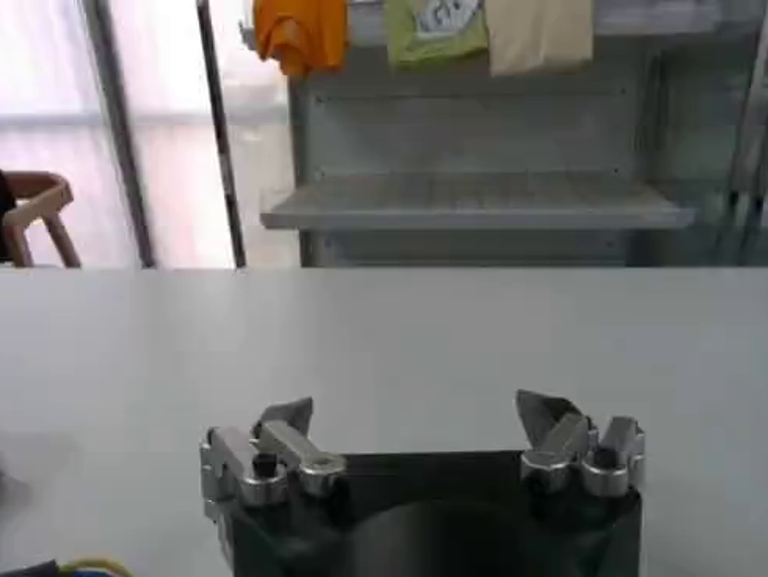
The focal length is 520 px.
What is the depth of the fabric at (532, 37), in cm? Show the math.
Physical span ≈ 18.5 cm
Opposite edges: (489, 37), (591, 37)
Apparent span = 591 - 489 = 102 px
Depth = focal length × physical span / apparent span = 520 × 18.5 / 102 = 94.3 cm
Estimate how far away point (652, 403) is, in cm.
32.8
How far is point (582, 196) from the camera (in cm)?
114.5
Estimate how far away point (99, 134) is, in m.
1.765
